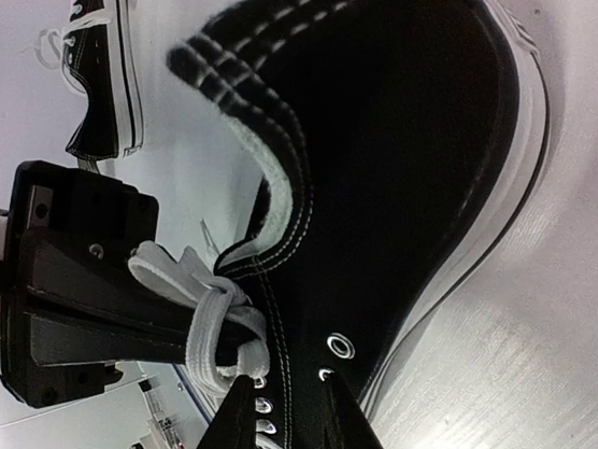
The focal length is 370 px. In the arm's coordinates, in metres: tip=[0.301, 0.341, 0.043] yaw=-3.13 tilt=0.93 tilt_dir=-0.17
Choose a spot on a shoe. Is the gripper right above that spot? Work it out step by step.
Shoe: at (90, 47)
Spot straight below the gripper: (325, 369)
Gap right in the picture: about -0.303 m
Gap up in the picture: about 0.121 m
Picture right, in the arm's axes = (cos(yaw), sin(yaw)) = (cos(-3.13), sin(-3.13)) = (-1.000, -0.012)
Picture up, in the arm's axes = (-sin(yaw), cos(yaw)) = (0.012, -1.000)
Move = gap right * picture right + gap up * picture up = -0.303 * (-1.000, -0.012) + 0.121 * (0.012, -1.000) = (0.304, -0.117) m
Target = tip + move = (0.301, 0.341) + (0.304, -0.117) = (0.605, 0.224) m
Distance to move = sqrt(0.304^2 + (-0.117)^2) = 0.326 m
Lined up (within 0.02 m)? 0.326 >= 0.02, so no
